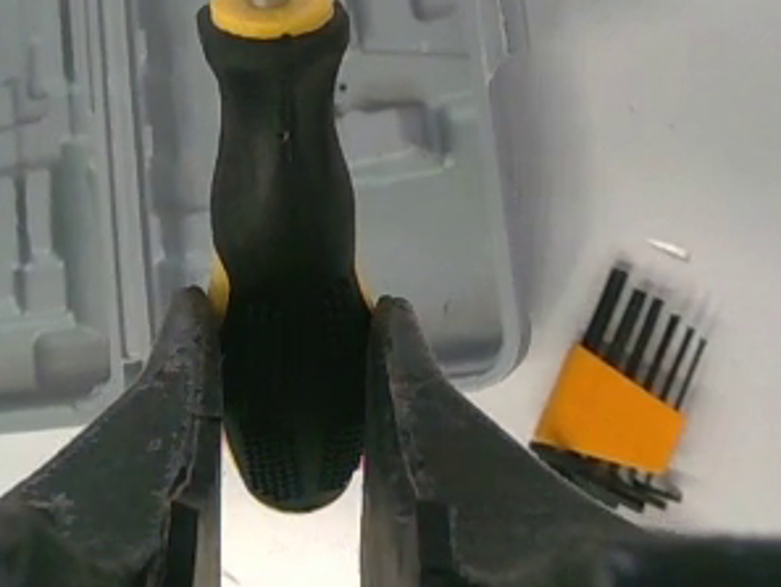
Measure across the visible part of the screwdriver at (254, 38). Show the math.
True size ≈ 1.7 cm
Edges: (203, 42), (348, 32)
Size in the image = √((348 - 203)² + (42 - 32)²) = 145 px
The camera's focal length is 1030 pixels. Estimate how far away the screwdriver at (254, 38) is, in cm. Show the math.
Distance = focal length × true size / size in the image = 1030 × 1.7 / 145 = 12.1 cm
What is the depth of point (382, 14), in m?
0.32
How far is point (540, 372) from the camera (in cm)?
28.7
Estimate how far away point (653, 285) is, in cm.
27.8
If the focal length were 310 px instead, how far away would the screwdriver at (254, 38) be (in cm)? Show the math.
Distance = focal length × true size / size in the image = 310 × 1.7 / 145 = 3.6 cm
